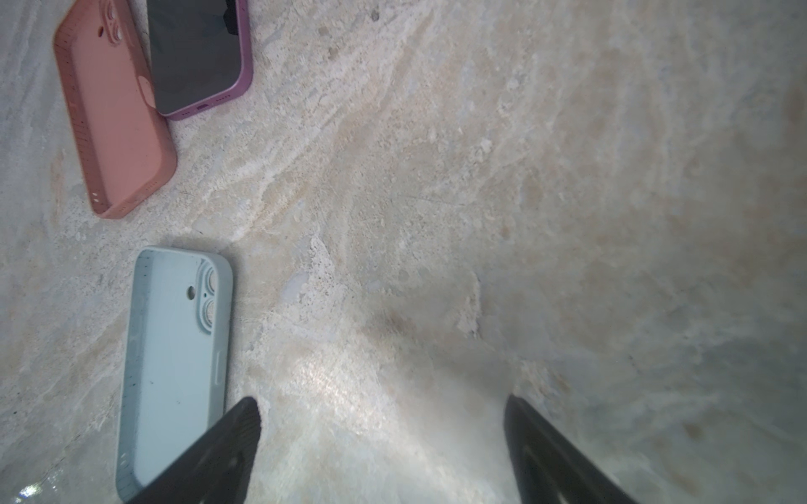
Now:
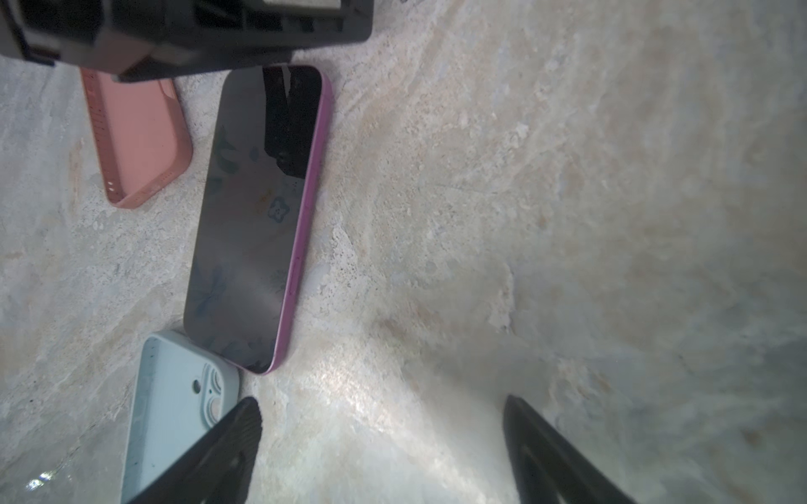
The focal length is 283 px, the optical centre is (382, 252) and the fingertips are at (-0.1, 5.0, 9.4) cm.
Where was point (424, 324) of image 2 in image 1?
[398, 330]
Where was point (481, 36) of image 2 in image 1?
[448, 55]
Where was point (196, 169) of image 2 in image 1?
[178, 181]
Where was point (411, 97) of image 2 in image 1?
[383, 112]
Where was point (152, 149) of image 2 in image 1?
[136, 159]
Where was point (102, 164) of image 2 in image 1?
[86, 175]
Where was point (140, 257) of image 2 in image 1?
[123, 267]
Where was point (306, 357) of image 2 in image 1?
[287, 364]
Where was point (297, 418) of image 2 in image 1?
[278, 423]
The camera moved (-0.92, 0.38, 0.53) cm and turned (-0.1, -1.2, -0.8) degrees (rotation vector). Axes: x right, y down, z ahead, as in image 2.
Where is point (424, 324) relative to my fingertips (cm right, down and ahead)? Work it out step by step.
Match in image 1: (398, 330)
Lens distortion: small
With the camera's turn undone = (398, 330) rotated by (0.1, 1.2, 0.8) degrees = (403, 330)
Disparity in x = 403 - 424 = -21 px
Pixels from centre = 403 - 382 = 21 px
Depth = (focal length * move right - pixels from centre * move ahead) / disparity = (283 * (-0.92) - 21 * 0.53) / (-21) = (-260.36 - 11.13) / (-21) = -271.49 / (-21) = 12.9 cm
Right of the camera ≈ 1.9 cm
Down from the camera ≈ 3.1 cm
Offset = (right, down, depth) - fingertips = (1.9, 3.1, 12.9) - (-0.1, 5.0, 9.4) = (2.0, -1.9, 3.5) cm
Between the fingers? no
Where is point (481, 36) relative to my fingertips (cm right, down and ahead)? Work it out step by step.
Match in image 1: (448, 55)
Lens distortion: small
With the camera's turn undone = (448, 55) rotated by (0.1, 1.2, 0.8) degrees = (457, 54)
Disparity in x = 457 - 481 = -24 px
Pixels from centre = 457 - 382 = 75 px
Depth = (focal length * move right - pixels from centre * move ahead) / disparity = (283 * (-0.92) - 75 * 0.53) / (-24) = (-260.36 - 39.75) / (-24) = -300.11 / (-24) = 12.5 cm
Right of the camera ≈ 4.4 cm
Down from the camera ≈ -9.0 cm
Offset = (right, down, depth) - fingertips = (4.4, -9.0, 12.5) - (-0.1, 5.0, 9.4) = (4.5, -14.0, 3.1) cm
Between the fingers? no
